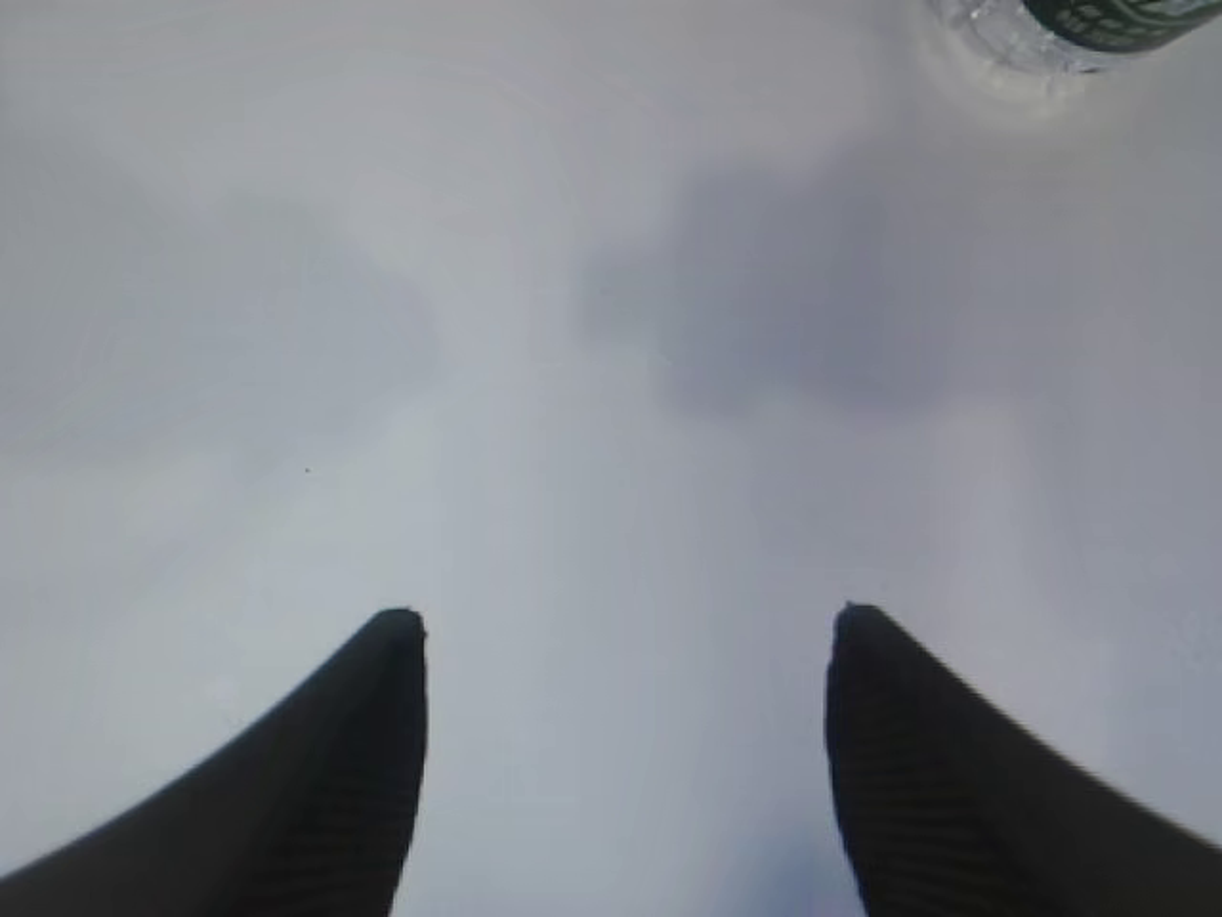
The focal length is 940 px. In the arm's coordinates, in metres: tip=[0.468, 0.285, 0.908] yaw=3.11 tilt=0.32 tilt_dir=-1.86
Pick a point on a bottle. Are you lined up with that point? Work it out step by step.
Bottle: at (1033, 37)
Where the gripper would land: (580, 515)
Offset right in the picture ≈ 0.109 m
Offset up in the picture ≈ 0.122 m
Picture right, in the arm's axes = (cos(yaw), sin(yaw)) = (cos(3.11), sin(3.11)) = (-1.000, 0.032)
Picture up, in the arm's axes = (-sin(yaw), cos(yaw)) = (-0.032, -1.000)
Move = offset right · picture right + offset up · picture up = 0.109 · (-1.000, 0.032) + 0.122 · (-0.032, -1.000) = (-0.113, -0.119) m
Goal = tip + move = (0.468, 0.285) + (-0.113, -0.119) = (0.355, 0.166) m
Length of the move = √((-0.113)² + (-0.119)²) = 0.164 m
Lined up (within 0.02 m)? 0.164 ≥ 0.02, so no
